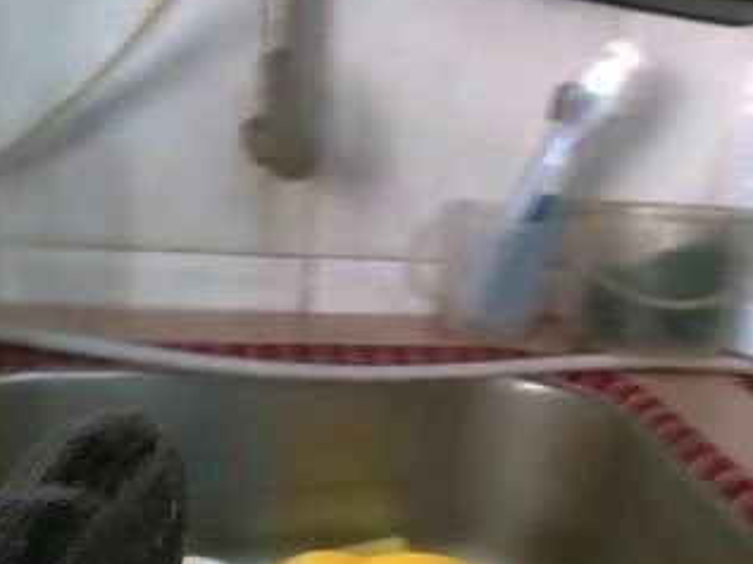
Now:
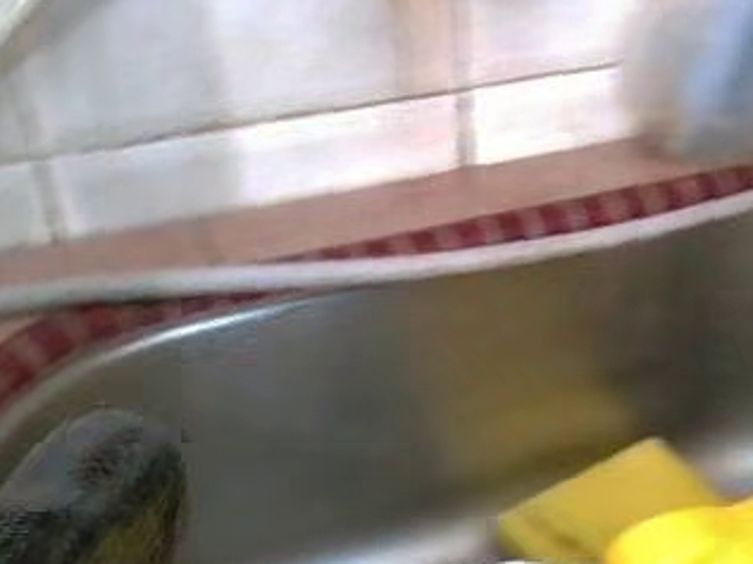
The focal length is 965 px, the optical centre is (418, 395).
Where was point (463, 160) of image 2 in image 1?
[302, 306]
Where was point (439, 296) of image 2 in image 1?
[236, 389]
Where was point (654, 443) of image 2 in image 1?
[398, 540]
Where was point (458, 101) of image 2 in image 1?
[304, 264]
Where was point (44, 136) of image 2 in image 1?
[0, 231]
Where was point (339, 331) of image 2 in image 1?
[158, 398]
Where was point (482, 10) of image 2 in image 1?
[329, 207]
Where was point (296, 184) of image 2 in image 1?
[173, 298]
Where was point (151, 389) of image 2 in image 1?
[13, 407]
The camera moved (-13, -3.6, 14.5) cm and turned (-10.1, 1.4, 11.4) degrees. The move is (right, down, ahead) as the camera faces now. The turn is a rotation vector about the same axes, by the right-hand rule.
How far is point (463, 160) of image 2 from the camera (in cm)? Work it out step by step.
Same point in image 1: (302, 306)
Lens distortion: small
Corrected for the turn = (302, 306) rotated by (10.1, -1.4, -11.4) degrees = (241, 159)
Disparity in x = 241 − 463 = -222 px
Pixels from centre = 241 − 418 = -177 px
Depth = (focal length × move right − pixels from centre × move ahead) ÷ disparity = (965 × (-13) − (-177) × 14.5) ÷ (-222) = (-12545 − (-2566.5)) ÷ (-222) = -9978.5 ÷ (-222) = 44.9 cm
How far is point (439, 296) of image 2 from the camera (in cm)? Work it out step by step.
Same point in image 1: (236, 389)
Lens distortion: small
Corrected for the turn = (236, 389) rotated by (10.1, -1.4, -11.4) degrees = (194, 257)
Disparity in x = 194 − 439 = -245 px
Pixels from centre = 194 − 418 = -224 px
Depth = (focal length × move right − pixels from centre × move ahead) ÷ disparity = (965 × (-13) − (-224) × 14.5) ÷ (-245) = (-12545 − (-3248)) ÷ (-245) = -9297 ÷ (-245) = 37.9 cm
